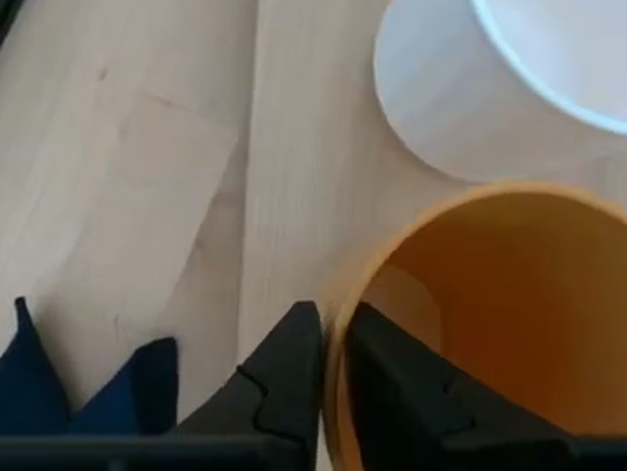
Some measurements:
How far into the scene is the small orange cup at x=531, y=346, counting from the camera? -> 160 mm
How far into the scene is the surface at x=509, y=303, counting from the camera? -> 163 mm
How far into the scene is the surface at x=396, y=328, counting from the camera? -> 93 mm
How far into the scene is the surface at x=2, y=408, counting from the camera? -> 197 mm
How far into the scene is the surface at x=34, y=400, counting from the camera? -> 201 mm
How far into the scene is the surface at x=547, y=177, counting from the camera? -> 219 mm
